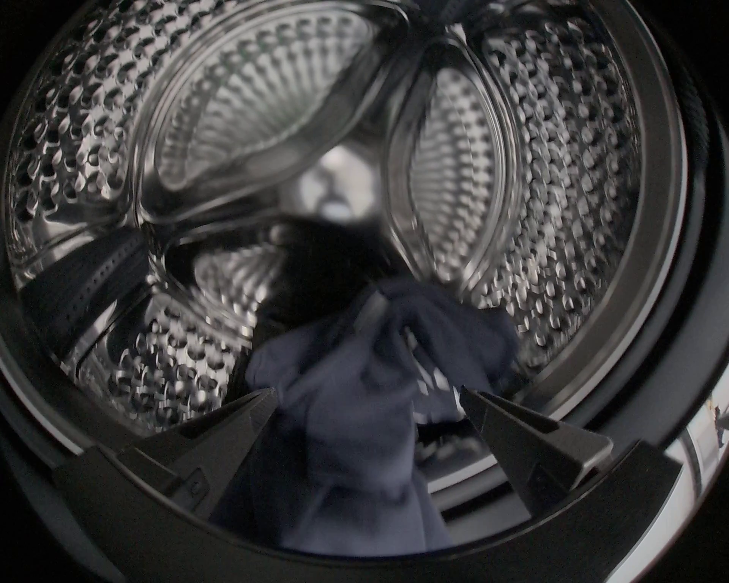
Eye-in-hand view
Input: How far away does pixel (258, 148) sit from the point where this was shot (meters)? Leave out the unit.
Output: 0.137
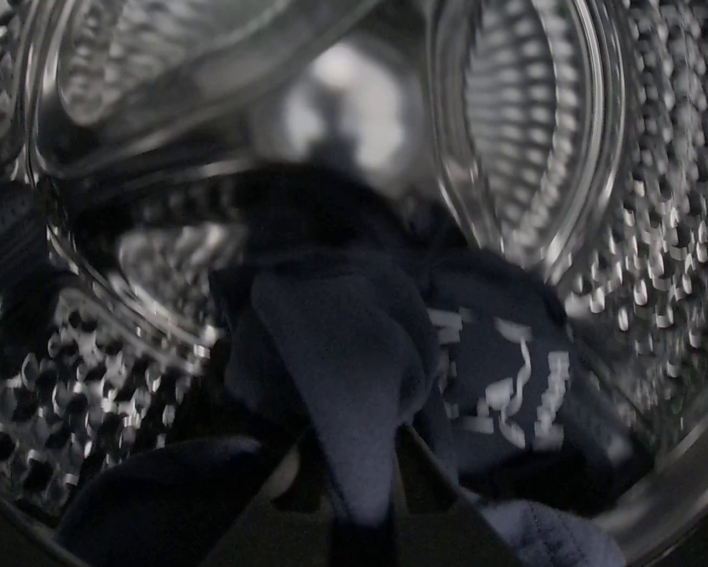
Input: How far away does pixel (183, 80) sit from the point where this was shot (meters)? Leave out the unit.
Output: 0.121
